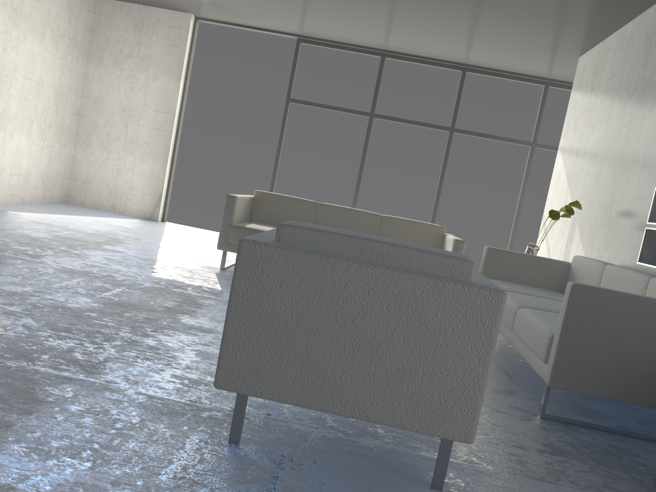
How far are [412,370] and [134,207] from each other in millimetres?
6021

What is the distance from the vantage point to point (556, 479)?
1822mm

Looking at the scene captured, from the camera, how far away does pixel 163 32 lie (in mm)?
6732

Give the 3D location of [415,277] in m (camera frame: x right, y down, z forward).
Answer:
(0.24, 0.09, 1.54)

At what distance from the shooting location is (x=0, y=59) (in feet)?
17.7

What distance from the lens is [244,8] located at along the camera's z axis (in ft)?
19.9

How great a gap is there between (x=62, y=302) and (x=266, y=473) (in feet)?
5.52

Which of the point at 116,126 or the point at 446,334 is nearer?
the point at 446,334

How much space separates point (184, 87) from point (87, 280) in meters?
4.21

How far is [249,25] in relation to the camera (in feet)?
22.1

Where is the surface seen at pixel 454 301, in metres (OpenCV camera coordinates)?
(0.34, 0.15, 1.54)

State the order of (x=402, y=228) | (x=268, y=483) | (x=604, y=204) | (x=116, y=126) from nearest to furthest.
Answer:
(x=268, y=483)
(x=604, y=204)
(x=402, y=228)
(x=116, y=126)

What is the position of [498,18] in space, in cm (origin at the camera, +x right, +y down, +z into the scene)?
(147, -197, 491)

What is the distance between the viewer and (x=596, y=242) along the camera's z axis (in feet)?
13.9

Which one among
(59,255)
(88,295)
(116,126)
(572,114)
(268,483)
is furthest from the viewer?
(116,126)

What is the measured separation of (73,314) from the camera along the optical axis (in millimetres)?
2583

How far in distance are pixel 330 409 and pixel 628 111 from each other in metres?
3.64

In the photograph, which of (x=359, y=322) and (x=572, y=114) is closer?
(x=359, y=322)

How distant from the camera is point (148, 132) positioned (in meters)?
6.84

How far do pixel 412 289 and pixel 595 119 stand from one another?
3981mm

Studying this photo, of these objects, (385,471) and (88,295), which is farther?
(88,295)

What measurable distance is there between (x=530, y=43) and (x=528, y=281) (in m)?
2.62

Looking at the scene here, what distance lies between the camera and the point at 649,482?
1.94 metres
